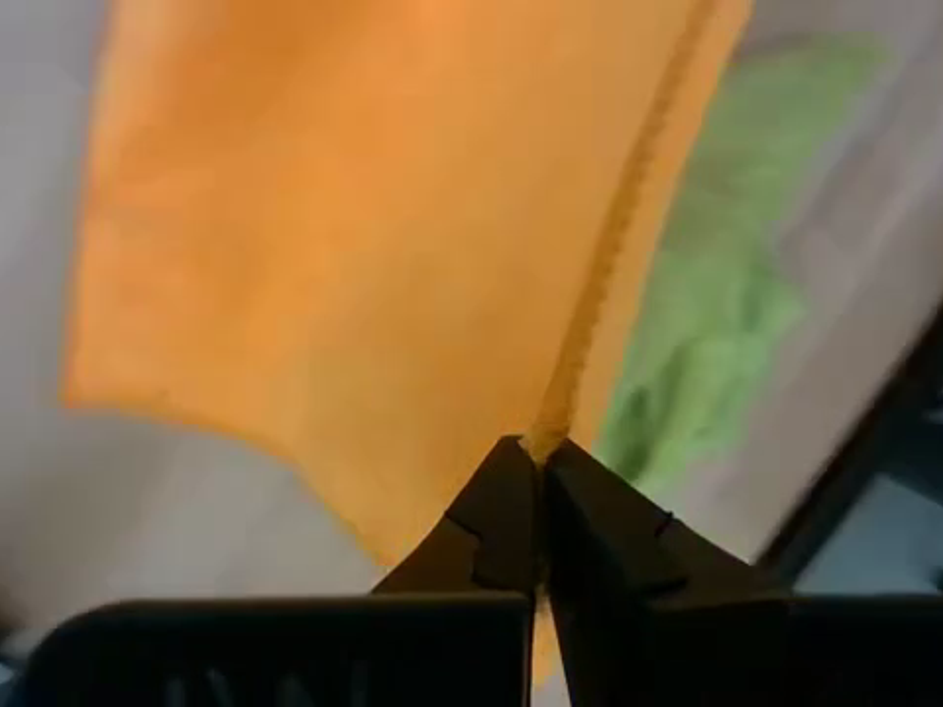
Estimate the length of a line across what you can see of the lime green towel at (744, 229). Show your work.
Physical span ≈ 20.1 cm
Edge pixels: (665, 480), (804, 40)
Span in pixels = √((804 - 665)² + (480 - 40)²) = 461 px
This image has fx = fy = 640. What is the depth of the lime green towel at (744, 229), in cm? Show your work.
Depth = focal length · physical span / span in pixels = 640 · 20.1 / 461 = 27.9 cm
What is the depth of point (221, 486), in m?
0.284
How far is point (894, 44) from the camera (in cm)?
28.0
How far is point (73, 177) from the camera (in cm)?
24.6
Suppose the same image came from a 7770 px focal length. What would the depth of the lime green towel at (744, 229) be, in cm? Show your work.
Depth = focal length · physical span / span in pixels = 7770 · 20.1 / 461 = 338.8 cm
